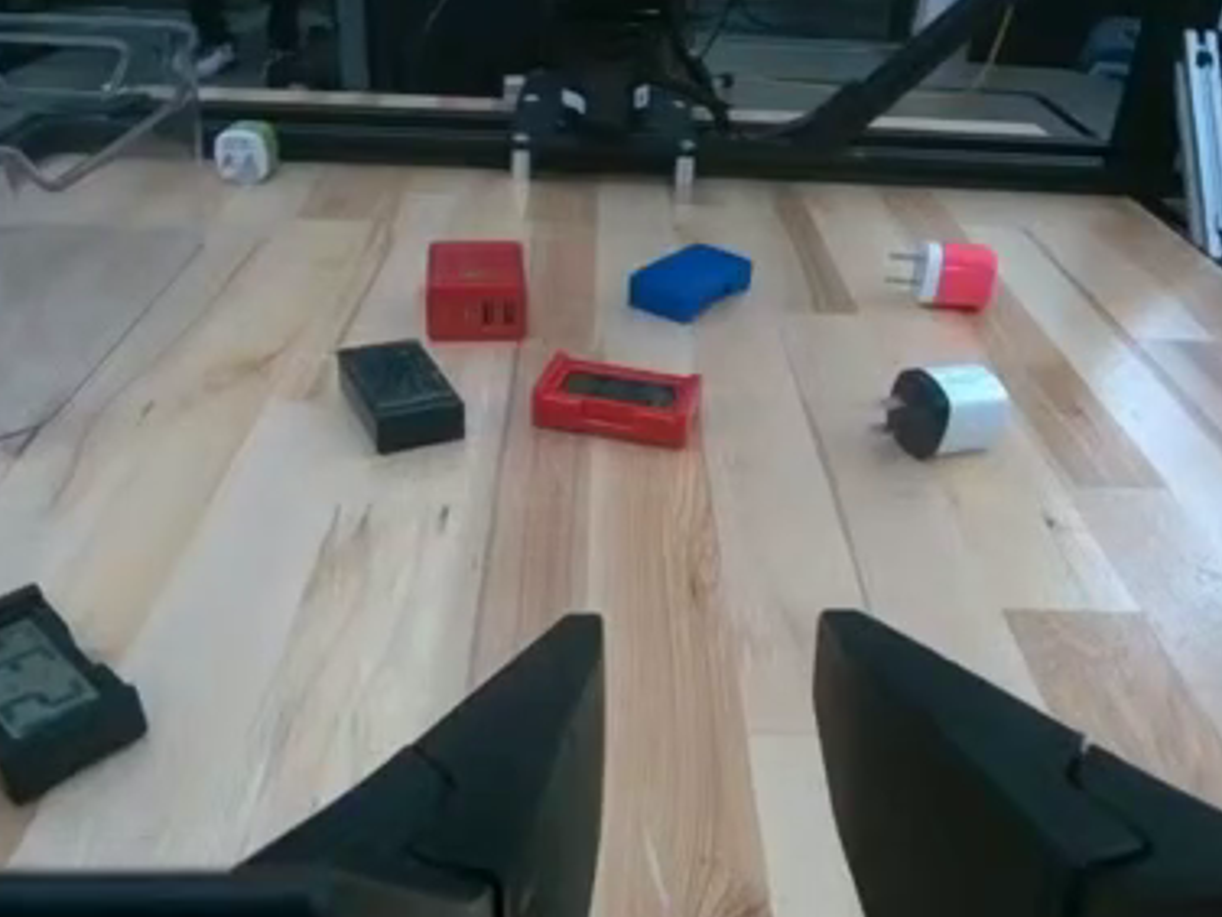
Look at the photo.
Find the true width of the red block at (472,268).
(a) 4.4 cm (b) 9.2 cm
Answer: a
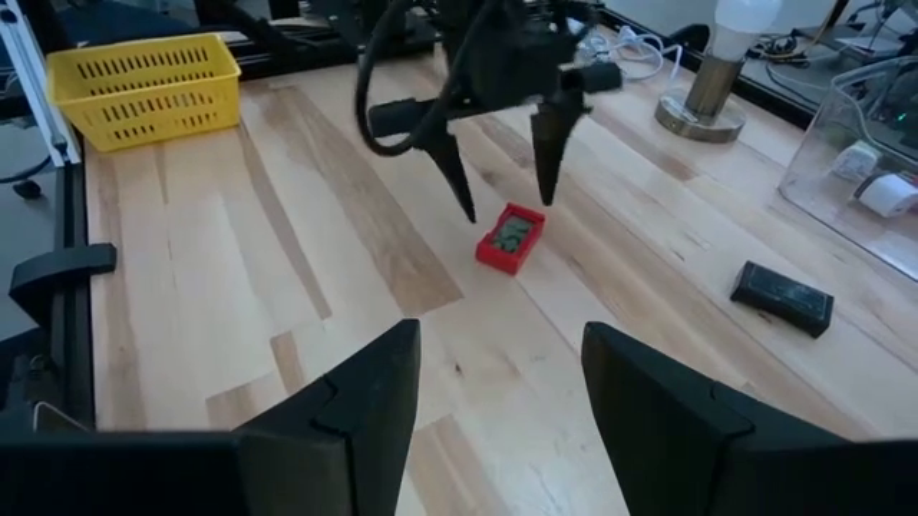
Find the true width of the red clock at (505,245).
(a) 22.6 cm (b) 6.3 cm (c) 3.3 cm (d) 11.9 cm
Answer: c
